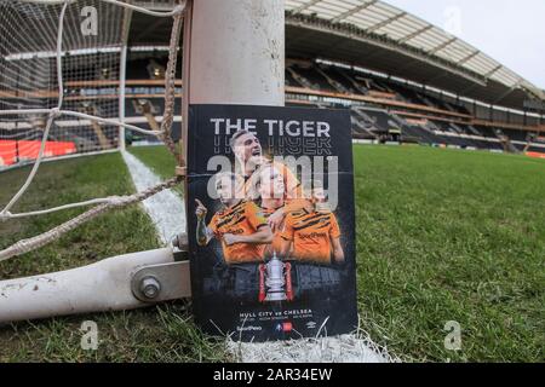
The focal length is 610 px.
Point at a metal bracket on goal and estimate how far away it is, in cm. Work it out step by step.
Pixel: (165, 277)
Edge pixels: (138, 299), (188, 247)
Span in pixels = √((188 - 138)² + (299 - 247)²) = 72 px
Actual span ≈ 7.7 cm
Depth = focal length × actual span / span in pixels = 610 × 7.7 / 72 = 65.2 cm
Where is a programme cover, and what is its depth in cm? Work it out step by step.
Pixel: (271, 221)
Edge pixels: (262, 108), (281, 338)
Span in pixels = √((281 - 262)² + (338 - 108)²) = 231 px
Actual span ≈ 23.2 cm
Depth = focal length × actual span / span in pixels = 610 × 23.2 / 231 = 61.3 cm
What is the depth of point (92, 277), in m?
0.653
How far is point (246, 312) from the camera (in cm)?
60.2
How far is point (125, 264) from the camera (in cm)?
66.0
